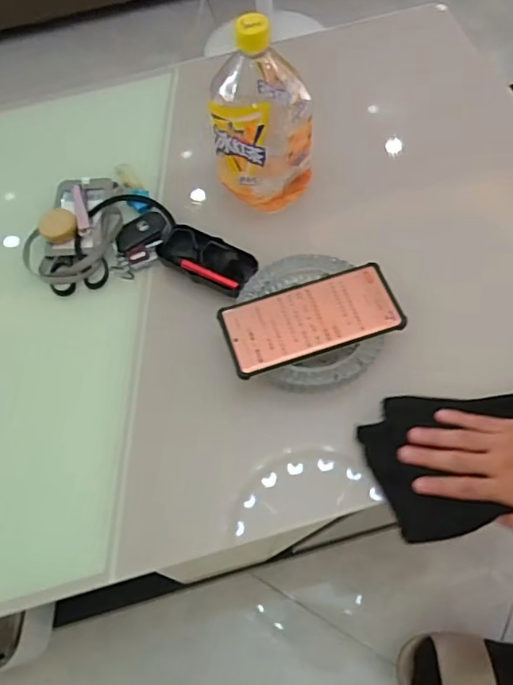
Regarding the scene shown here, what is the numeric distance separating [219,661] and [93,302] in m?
0.56

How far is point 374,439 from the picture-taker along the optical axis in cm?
48.9

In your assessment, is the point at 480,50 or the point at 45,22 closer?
the point at 480,50

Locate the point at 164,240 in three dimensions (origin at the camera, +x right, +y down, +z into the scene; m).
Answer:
(-0.101, -0.112, 0.596)

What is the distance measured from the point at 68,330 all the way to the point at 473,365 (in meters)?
1.00

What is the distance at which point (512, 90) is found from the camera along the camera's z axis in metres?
1.37

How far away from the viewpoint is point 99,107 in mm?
816

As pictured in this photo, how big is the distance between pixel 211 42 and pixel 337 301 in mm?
1200

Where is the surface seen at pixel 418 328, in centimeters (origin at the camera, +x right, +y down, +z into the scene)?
(43.4, -3.7, 145.9)

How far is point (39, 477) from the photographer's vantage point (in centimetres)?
66.0

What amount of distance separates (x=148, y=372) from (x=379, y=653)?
59.7 centimetres

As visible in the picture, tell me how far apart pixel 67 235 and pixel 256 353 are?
0.28 metres

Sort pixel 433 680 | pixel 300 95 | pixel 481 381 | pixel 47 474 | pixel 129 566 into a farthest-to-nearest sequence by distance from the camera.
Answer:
pixel 481 381, pixel 433 680, pixel 47 474, pixel 300 95, pixel 129 566

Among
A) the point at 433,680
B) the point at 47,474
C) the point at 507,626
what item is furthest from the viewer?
the point at 507,626

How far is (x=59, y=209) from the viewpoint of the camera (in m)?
0.63

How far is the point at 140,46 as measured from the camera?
61.99 inches

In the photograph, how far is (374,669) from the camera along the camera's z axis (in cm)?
81.6

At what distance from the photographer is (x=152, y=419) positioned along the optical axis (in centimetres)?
54.6

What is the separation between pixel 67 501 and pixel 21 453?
8.5 cm

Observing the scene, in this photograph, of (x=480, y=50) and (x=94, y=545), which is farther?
(x=480, y=50)

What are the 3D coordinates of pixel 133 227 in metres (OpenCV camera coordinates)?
(-0.141, -0.131, 0.619)

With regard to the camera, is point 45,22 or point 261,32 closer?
point 261,32

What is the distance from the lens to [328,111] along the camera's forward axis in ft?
4.46
